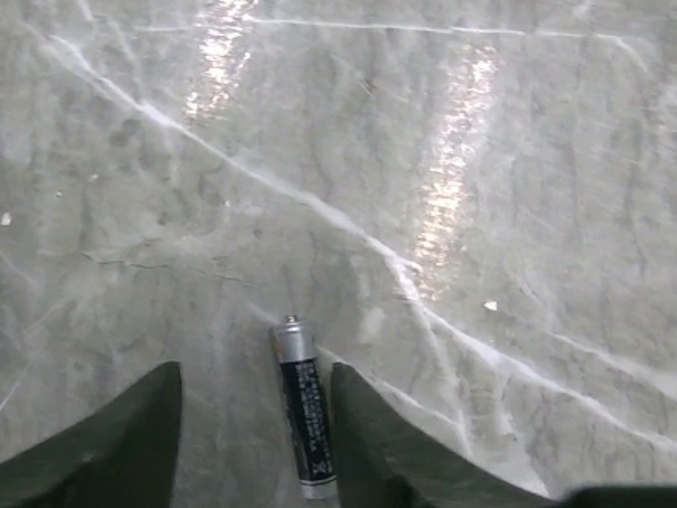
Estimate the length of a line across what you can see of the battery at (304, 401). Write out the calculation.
Actual size ≈ 4.6 cm
Opposite edges: (288, 315), (322, 497)
Size in pixels = √((322 - 288)² + (497 - 315)²) = 185 px
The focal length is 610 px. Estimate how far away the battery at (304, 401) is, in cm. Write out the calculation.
Depth = focal length × actual size / size in pixels = 610 × 4.6 / 185 = 15.2 cm
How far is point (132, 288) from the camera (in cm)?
15.7
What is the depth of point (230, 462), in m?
0.155
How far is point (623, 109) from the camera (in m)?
0.144
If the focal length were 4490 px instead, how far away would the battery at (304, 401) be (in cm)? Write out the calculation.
Depth = focal length × actual size / size in pixels = 4490 × 4.6 / 185 = 111.6 cm
